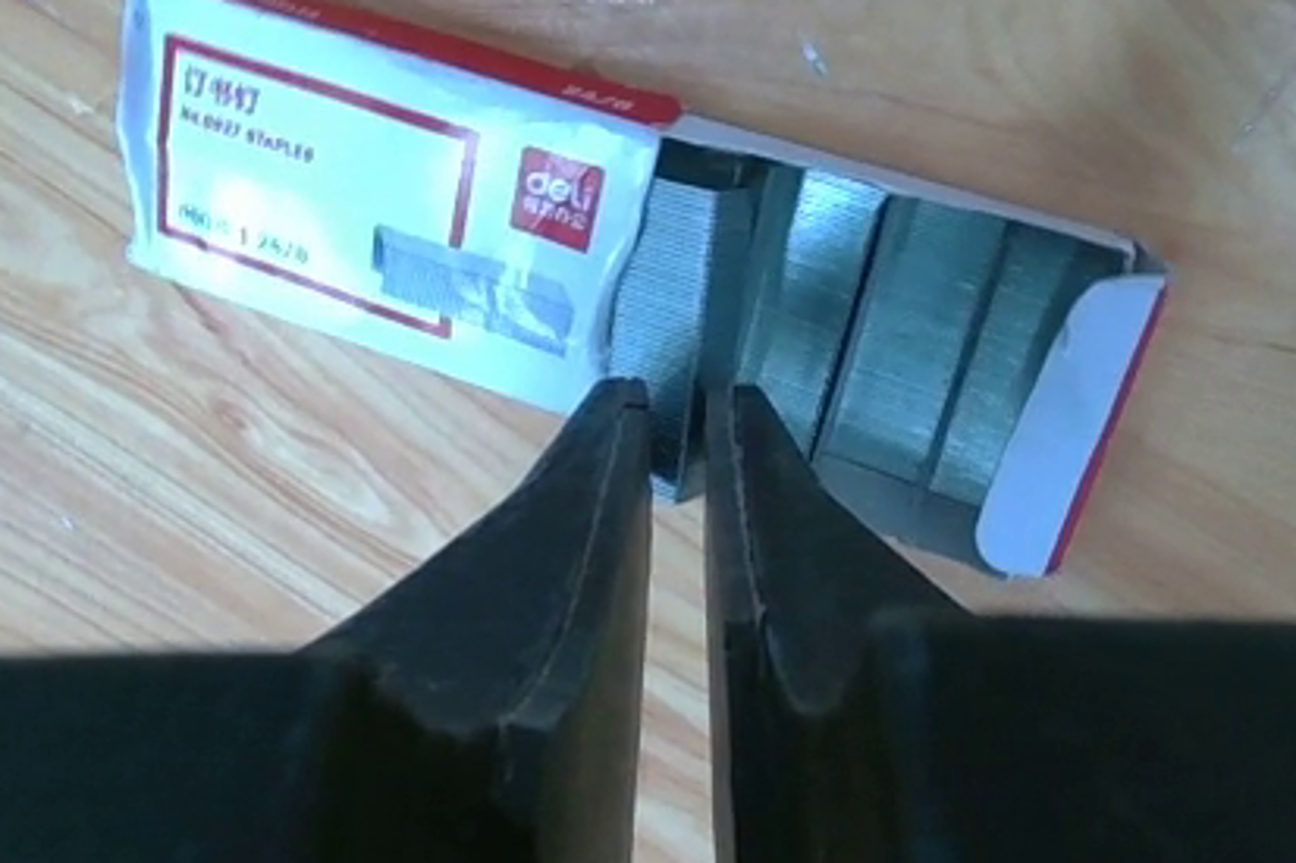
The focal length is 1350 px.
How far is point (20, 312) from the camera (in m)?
0.199
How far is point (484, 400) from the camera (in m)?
0.177
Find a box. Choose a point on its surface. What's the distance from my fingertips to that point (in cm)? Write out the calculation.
Where the fingertips would meet: pixel (619, 416), depth ≈ 14.9 cm
Box: pixel (469, 205), depth ≈ 15.6 cm
Ahead = object depth - fingertip depth = 15.6 - 14.9 = 0.7 cm
Right of the fingertips ≈ -1.8 cm
Down from the fingertips ≈ -2.3 cm
Total distance = sqrt(ahead^2 + right^2 + down^2) = sqrt(0.7^2 + (-1.8)^2 + (-2.3)^2) = 3.0 cm
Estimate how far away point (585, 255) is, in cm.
15.3
